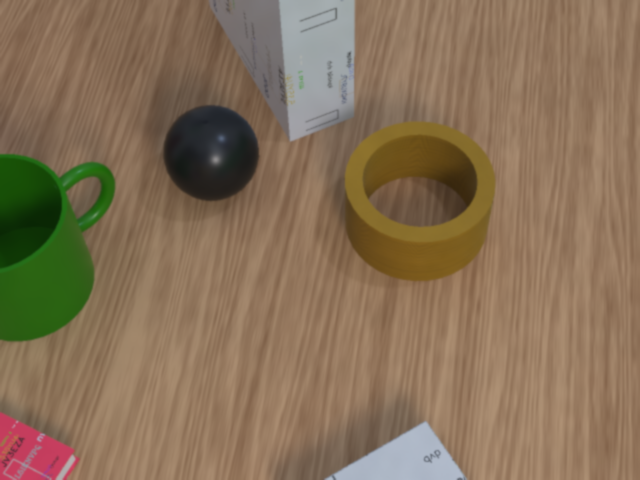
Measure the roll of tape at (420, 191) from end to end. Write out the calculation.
Real size: about 11.0 cm
Endpoints: (420, 121), (420, 280)
Size in pixels = 280 - 121 = 159 px
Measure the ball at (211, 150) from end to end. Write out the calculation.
Real size: about 6.5 cm
Endpoints: (211, 105), (211, 200)
Size in pixels = 200 - 105 = 95 px
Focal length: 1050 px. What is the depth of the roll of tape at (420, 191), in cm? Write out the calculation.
Depth = focal length * real size / size in pixels = 1050 * 11.0 / 159 = 72.6 cm
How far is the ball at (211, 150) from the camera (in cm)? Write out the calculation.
Depth = focal length * real size / size in pixels = 1050 * 6.5 / 95 = 71.8 cm
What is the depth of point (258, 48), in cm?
75.4
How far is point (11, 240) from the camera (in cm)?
72.7
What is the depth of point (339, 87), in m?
0.750
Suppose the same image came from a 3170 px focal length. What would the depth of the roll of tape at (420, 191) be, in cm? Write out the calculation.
Depth = focal length * real size / size in pixels = 3170 * 11.0 / 159 = 219.3 cm
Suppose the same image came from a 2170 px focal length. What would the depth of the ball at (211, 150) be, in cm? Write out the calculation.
Depth = focal length * real size / size in pixels = 2170 * 6.5 / 95 = 148.5 cm
